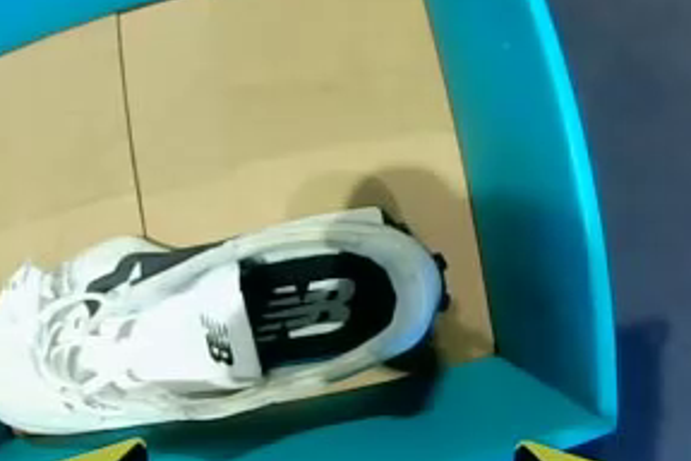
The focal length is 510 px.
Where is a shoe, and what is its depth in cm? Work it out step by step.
Pixel: (142, 334)
Opposite edges: (194, 249), (215, 416)
Size in pixels = √((215 − 194)² + (416 − 249)²) = 168 px
Actual size ≈ 7.9 cm
Depth = focal length × actual size / size in pixels = 510 × 7.9 / 168 = 24.0 cm
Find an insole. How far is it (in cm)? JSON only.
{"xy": [313, 306], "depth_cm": 27.1}
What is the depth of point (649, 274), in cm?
32.8
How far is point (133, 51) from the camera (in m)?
0.306
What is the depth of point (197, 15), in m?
0.306
